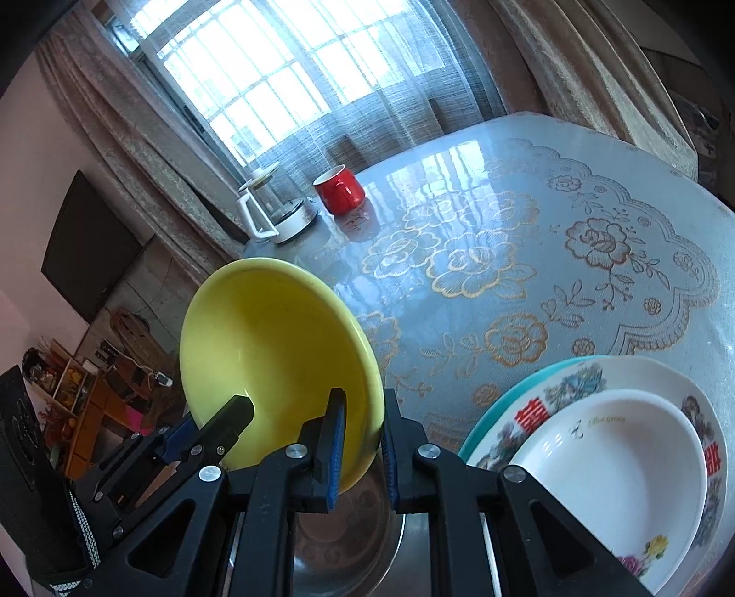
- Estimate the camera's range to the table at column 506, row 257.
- ~28.0cm
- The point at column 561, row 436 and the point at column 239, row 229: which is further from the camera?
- the point at column 239, row 229
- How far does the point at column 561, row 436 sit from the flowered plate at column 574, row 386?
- ~3.2cm
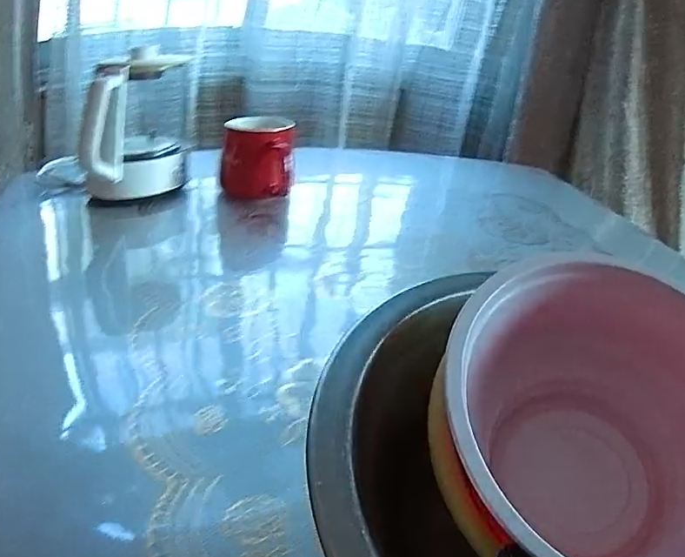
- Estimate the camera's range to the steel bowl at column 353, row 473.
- ~11.0cm
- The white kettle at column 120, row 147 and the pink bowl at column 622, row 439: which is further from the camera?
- the white kettle
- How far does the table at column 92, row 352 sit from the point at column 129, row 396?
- ~6.2cm
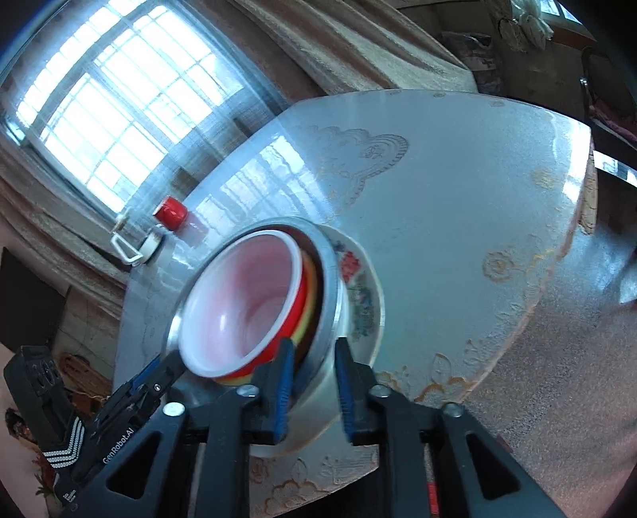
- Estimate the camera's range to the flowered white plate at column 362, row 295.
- ~15.2cm
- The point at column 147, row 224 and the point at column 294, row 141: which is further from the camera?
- the point at column 147, row 224
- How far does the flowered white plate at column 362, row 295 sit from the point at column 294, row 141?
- ~47.8cm
